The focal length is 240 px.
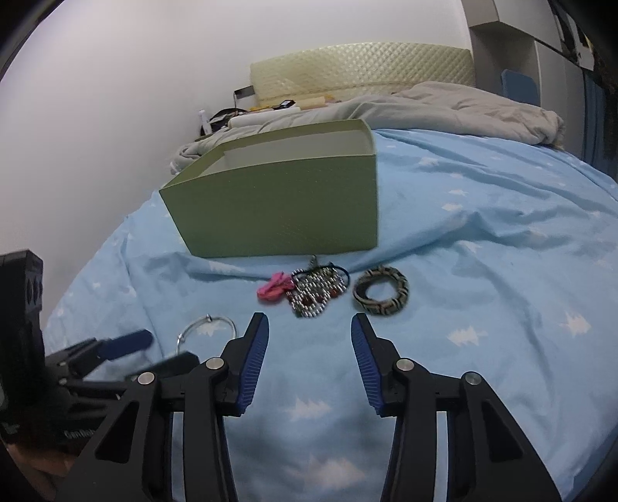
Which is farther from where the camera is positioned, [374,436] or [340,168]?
[340,168]

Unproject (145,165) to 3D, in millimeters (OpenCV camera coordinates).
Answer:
(-949, -546, 1078)

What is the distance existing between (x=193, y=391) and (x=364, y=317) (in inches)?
3.36

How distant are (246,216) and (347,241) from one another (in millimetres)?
110

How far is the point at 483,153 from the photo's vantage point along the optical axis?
0.423 meters

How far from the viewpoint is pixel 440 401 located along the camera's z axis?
0.061 metres

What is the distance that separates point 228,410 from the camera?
0.207 feet

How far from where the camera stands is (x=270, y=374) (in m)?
0.159

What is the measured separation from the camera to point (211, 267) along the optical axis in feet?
0.831

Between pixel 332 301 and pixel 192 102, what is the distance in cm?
196.3

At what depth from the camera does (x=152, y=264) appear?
285 mm

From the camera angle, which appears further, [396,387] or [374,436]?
[374,436]

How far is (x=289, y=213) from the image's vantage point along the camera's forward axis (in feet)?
0.767

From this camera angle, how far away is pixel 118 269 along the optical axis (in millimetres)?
324

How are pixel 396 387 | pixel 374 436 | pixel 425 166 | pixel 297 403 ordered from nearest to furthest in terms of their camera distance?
pixel 396 387
pixel 374 436
pixel 297 403
pixel 425 166

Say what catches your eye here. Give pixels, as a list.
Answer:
- patterned ring (381, 295)

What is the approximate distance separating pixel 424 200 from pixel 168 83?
179.6cm

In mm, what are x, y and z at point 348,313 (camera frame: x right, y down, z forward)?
(34, 46, 193)
